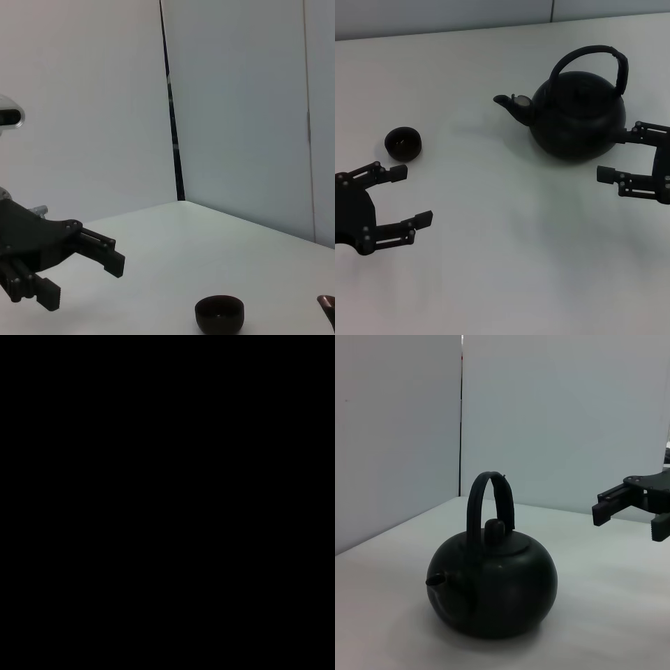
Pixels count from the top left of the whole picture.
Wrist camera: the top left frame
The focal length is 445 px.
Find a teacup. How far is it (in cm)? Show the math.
Position in the image: (219, 315)
Edge pixels: (195, 317), (243, 317)
Apparent span = 243 − 195 = 48 px
Physical span ≈ 4.8 cm
Distance = focal length × physical span ÷ apparent span = 445 × 4.8 ÷ 48 = 44.5 cm
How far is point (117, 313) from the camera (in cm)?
53.0
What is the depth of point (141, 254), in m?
0.71
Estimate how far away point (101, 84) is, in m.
0.90
